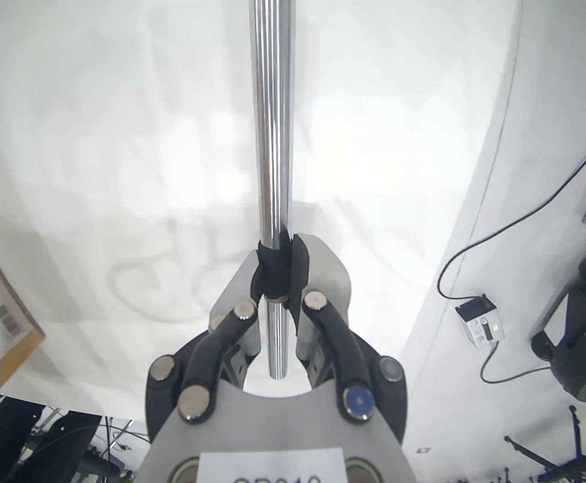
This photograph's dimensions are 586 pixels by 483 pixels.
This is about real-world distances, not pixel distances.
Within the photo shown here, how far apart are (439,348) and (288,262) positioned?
1.174 m

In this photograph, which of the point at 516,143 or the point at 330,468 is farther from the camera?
the point at 516,143

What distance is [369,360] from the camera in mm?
69

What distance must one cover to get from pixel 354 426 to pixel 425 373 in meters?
1.297

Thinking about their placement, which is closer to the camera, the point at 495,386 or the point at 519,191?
the point at 519,191

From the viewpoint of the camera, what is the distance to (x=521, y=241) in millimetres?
769

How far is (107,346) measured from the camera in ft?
0.675

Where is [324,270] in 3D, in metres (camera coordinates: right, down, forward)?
(0.016, 0.015, 0.096)

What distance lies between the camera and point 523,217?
731 mm

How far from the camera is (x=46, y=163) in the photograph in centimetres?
12.0

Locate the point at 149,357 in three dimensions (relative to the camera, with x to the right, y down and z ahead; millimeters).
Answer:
(-135, 120, 214)

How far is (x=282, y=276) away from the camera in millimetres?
116

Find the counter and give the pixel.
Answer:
[115,136]

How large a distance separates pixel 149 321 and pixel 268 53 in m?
0.208

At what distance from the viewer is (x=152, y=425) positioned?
0.057 metres

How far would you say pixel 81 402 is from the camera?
0.890 feet

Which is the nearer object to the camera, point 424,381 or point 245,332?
point 245,332

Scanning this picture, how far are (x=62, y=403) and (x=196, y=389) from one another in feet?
1.355
